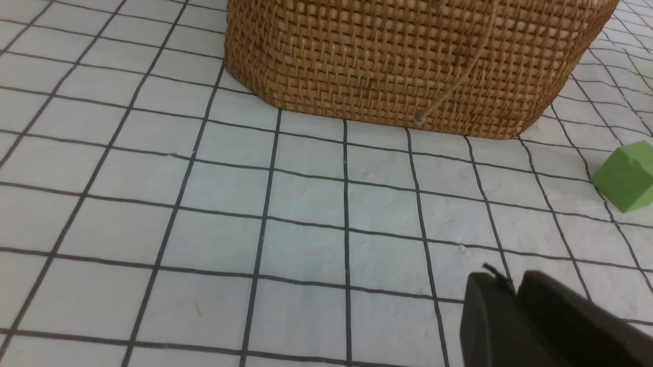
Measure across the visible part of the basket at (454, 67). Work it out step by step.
True size ~ 25.2 cm
Edges: (226, 69), (572, 69)
Apparent size = 572 - 226 = 346 px
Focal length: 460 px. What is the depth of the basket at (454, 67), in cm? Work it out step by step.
Distance = focal length * true size / apparent size = 460 * 25.2 / 346 = 33.5 cm
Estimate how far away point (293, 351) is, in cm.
20.8
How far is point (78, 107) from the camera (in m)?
0.292
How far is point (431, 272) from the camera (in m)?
0.255
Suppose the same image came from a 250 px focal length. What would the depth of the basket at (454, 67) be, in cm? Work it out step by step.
Distance = focal length * true size / apparent size = 250 * 25.2 / 346 = 18.2 cm
